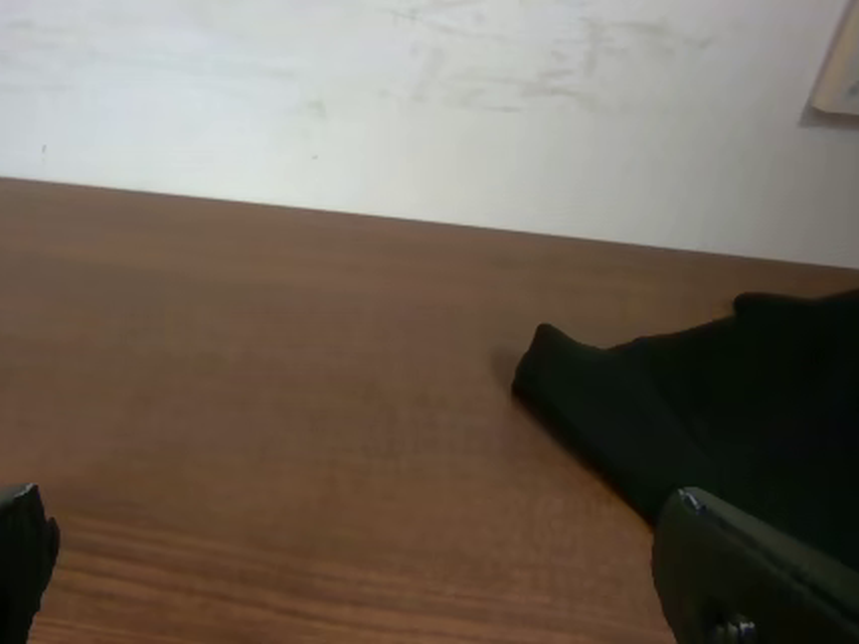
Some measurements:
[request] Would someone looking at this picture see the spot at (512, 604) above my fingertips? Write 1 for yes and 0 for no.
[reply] 0
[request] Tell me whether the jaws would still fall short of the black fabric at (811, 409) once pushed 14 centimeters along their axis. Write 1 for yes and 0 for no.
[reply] 1
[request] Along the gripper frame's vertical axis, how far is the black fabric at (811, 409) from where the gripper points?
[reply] down: 17.3 centimeters
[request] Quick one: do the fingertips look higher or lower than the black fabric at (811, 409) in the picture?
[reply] lower
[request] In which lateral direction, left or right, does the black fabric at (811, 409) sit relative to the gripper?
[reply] right
